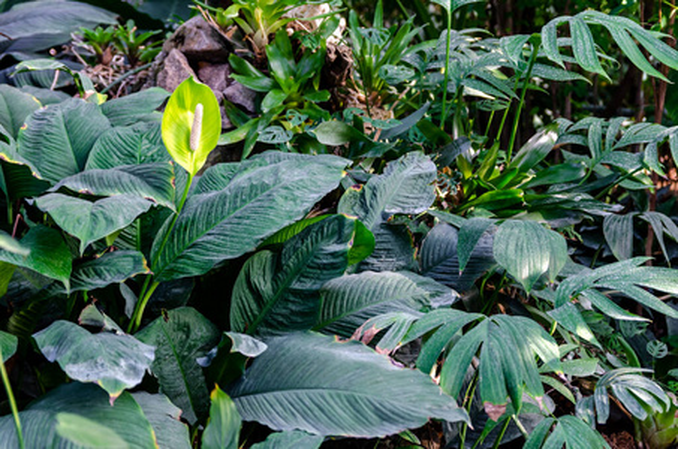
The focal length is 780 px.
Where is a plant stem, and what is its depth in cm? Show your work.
Location: (156, 283)
Endpoints: (130, 333), (190, 174)
Span in pixels = √((190 − 130)² + (333 − 174)²) = 170 px
True span ≈ 30.8 cm
Depth = focal length × true span ÷ span in pixels = 780 × 30.8 ÷ 170 = 141.3 cm
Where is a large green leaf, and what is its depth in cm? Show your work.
Location: (336, 389)
Endpoints: (240, 380), (464, 413)
Span in pixels = √((464 − 240)² + (413 − 380)²) = 226 px
True span ≈ 35.9 cm
Depth = focal length × true span ÷ span in pixels = 780 × 35.9 ÷ 226 = 123.9 cm
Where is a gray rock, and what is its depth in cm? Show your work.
Location: (199, 42)
Endpoints: (172, 35), (229, 51)
Span in pixels = √((229 − 172)² + (51 − 35)²) = 59 px
True span ≈ 16.1 cm
Depth = focal length × true span ÷ span in pixels = 780 × 16.1 ÷ 59 = 212.8 cm
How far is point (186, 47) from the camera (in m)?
2.12
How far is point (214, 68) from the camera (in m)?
2.14
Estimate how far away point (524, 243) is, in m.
1.37
